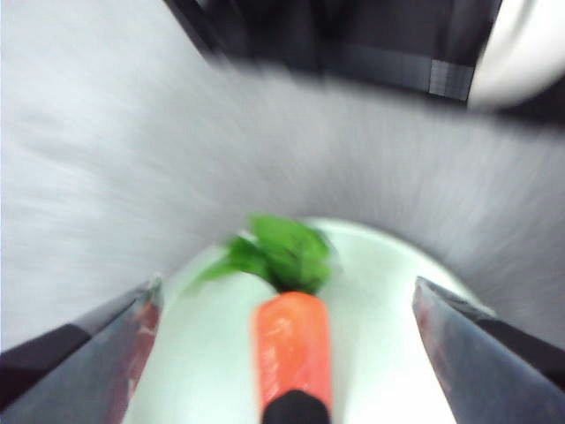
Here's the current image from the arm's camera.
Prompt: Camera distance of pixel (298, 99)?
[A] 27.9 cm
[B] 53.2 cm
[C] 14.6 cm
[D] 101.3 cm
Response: [A]

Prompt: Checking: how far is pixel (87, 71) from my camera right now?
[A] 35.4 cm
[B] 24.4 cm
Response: [A]

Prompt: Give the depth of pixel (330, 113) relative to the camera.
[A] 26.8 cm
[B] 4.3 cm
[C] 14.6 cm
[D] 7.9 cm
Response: [A]

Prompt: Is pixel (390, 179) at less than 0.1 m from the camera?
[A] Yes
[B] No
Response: [B]

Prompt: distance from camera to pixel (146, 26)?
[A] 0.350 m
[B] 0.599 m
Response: [A]

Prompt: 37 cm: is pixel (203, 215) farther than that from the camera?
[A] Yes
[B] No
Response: [B]

